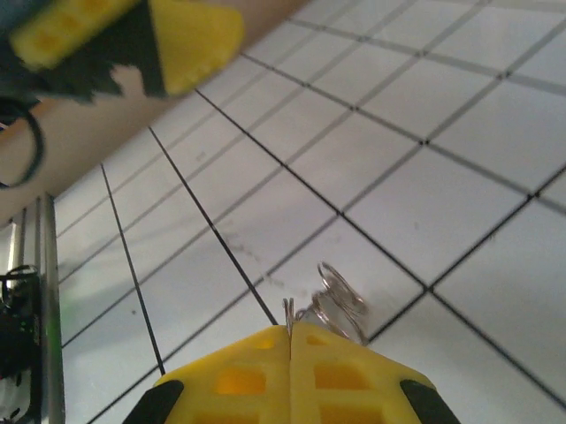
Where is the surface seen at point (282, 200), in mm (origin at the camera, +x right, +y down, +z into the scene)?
(0, -15, 348)

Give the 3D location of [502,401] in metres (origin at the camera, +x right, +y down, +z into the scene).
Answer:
(0.118, 0.100, 0.186)

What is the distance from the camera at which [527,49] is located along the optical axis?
327mm

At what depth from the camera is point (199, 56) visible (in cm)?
21.0

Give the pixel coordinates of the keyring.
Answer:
[340,305]

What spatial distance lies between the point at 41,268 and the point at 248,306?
34.0 centimetres

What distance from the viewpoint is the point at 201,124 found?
0.511 m

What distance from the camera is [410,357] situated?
21.7 centimetres

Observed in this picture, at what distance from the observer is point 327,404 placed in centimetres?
5.7

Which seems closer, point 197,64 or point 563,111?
point 197,64

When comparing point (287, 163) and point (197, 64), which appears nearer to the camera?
point (197, 64)

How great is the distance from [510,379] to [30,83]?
282 mm

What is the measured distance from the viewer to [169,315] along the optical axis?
12.66 inches

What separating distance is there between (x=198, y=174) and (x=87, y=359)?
23.3cm

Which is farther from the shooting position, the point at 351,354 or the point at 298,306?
the point at 298,306

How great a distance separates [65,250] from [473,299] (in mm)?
484

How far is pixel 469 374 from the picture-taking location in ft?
0.655

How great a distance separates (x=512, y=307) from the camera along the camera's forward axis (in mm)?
210
